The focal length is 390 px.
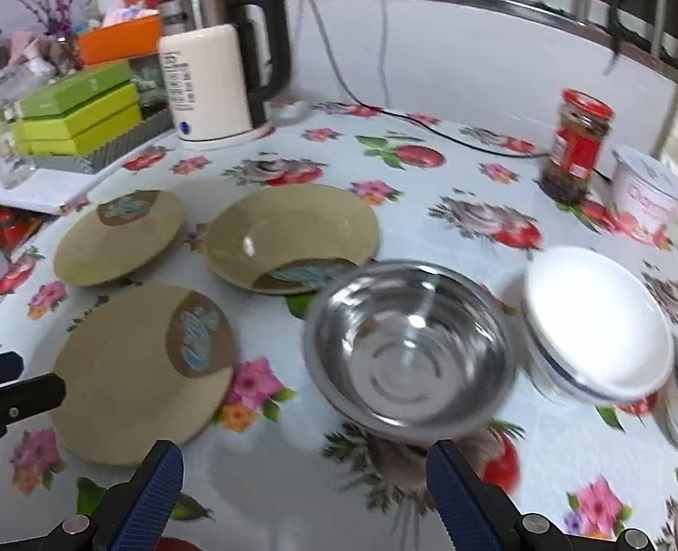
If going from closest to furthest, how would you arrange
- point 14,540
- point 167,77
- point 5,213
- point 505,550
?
point 505,550 → point 14,540 → point 167,77 → point 5,213

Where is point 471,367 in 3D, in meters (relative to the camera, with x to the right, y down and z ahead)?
(0.086, 0.057, 0.234)

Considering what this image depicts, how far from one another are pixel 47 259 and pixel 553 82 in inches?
31.05

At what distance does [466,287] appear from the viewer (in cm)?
24.7

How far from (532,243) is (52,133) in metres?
0.699

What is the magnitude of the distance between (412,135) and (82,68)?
2.417ft

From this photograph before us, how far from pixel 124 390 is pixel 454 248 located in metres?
0.294

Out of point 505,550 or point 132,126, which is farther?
point 132,126

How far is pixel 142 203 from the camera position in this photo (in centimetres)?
38.3

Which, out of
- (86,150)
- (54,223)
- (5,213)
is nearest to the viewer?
(54,223)

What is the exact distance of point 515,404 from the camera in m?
0.225

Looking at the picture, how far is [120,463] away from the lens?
179mm

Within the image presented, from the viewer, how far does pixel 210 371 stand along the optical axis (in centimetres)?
23.4

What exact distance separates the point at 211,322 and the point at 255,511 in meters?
0.134

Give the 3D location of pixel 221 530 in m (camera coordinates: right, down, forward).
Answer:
(-0.062, 0.137, 0.169)

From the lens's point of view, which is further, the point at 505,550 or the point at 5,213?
the point at 5,213

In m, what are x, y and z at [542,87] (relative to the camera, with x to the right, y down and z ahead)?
(0.356, -0.341, 0.546)

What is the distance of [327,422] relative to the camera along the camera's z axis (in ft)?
0.717

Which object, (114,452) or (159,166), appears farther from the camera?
(159,166)

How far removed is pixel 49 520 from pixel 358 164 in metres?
0.464

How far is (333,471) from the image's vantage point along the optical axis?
197mm

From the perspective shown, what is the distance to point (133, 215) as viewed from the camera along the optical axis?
0.375m

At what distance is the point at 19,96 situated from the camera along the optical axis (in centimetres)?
58.5
